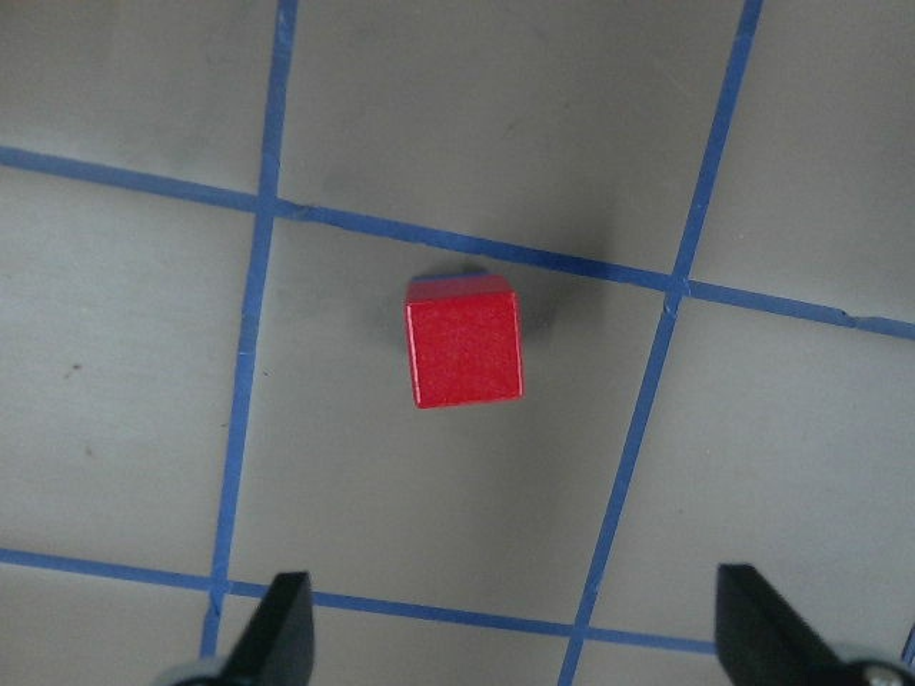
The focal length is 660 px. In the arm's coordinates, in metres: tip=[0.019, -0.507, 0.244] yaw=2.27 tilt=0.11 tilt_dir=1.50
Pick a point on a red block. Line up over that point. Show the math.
Red block: pixel (462, 317)
Where the gripper would land: (460, 400)
Error right in the image ≈ 0.002 m
Error up in the image ≈ 0.041 m
Image right, in the arm's axes = (cos(yaw), sin(yaw)) = (cos(2.27), sin(2.27)) = (-0.644, 0.765)
Image up, in the arm's axes = (-sin(yaw), cos(yaw)) = (-0.765, -0.644)
Move = error right × image right + error up × image up = 0.002 × (-0.644, 0.765) + 0.041 × (-0.765, -0.644) = (-0.033, -0.025) m
New position = tip + move = (0.019, -0.507) + (-0.033, -0.025) = (-0.014, -0.532) m
Length of the move = √((-0.033)² + (-0.025)²) = 0.041 m
Lined up to begin with (within 0.02 m)? 0.041 ≥ 0.02, so no
